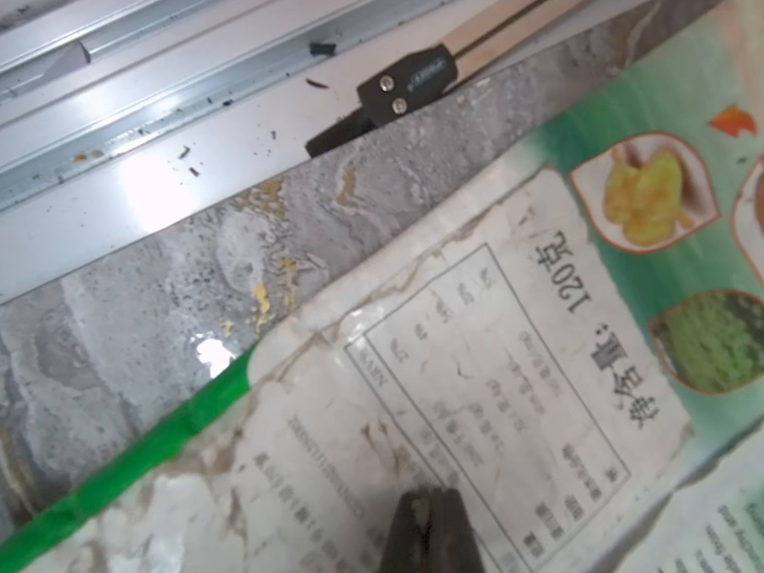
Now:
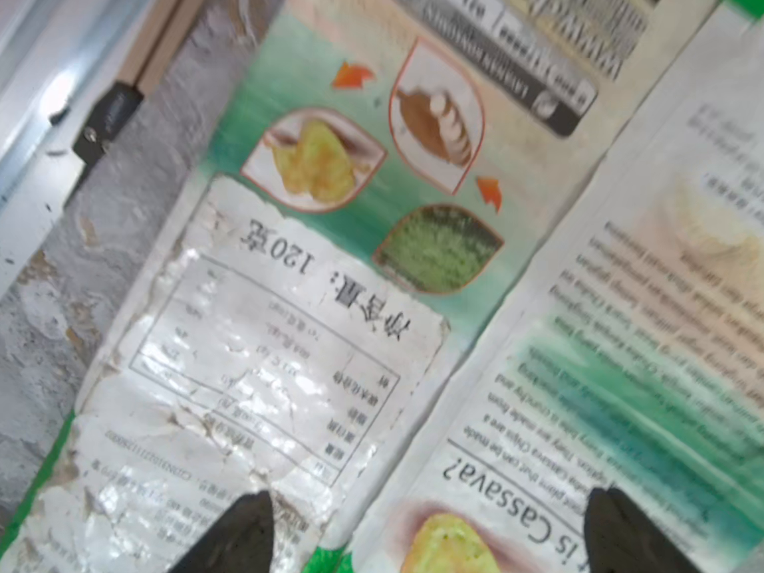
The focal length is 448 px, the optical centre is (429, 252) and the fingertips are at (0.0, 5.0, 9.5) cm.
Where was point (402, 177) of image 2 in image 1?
[722, 248]
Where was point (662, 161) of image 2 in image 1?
out of view
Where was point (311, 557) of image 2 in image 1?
out of view
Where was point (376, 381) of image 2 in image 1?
[604, 470]
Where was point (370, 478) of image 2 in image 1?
out of view
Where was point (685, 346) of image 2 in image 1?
out of view
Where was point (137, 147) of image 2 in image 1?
[451, 122]
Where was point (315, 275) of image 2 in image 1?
[583, 319]
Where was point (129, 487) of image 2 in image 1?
[289, 506]
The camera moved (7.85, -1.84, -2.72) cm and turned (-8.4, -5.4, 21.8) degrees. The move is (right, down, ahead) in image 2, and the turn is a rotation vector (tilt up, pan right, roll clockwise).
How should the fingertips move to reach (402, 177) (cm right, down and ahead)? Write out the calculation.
Match in image 1: (722, 248)
Lens distortion: small
With the camera's turn undone = (722, 248) rotated by (8.4, 5.4, -21.8) degrees = (758, 52)
Disparity in x = 758 - 402 = 356 px
Pixels from centre = 758 - 429 = 329 px
Depth = (focal length * move right - pixels from centre * move ahead) / disparity = (448 * 7.85 - 329 * (-2.72)) / 356 = (3516.8 - (-894.88)) / 356 = 4411.68 / 356 = 12.4 cm
Right of the camera = (x - centre x) * depth / focal length = (402 - 429) * 12.4 / 448 = -0.7 cm
Down from the camera = (y - centre y) * depth / focal length = (177 - 252) * 12.4 / 448 = -2.1 cm
Offset = (right, down, depth) - fingertips = (-0.7, -2.1, 12.4) - (0.0, 5.0, 9.5) = (-0.7, -7.1, 2.9) cm
Would the fingertips close on that exact spot? no
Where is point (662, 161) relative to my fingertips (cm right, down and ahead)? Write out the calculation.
Match in image 1: out of view, so can't triangulate
Depth ≈ 11.8 cm
Right of the camera = (x - centre x) * depth / focal length = (662 - 429) * 11.8 / 448 = 6.1 cm
Down from the camera = (y - centre y) * depth / focal length = (161 - 252) * 11.8 / 448 = -2.4 cm
Offset = (right, down, depth) - fingertips = (6.1, -2.4, 11.8) - (0.0, 5.0, 9.5) = (6.1, -7.4, 2.3) cm
Would the fingertips close on that exact spot? no
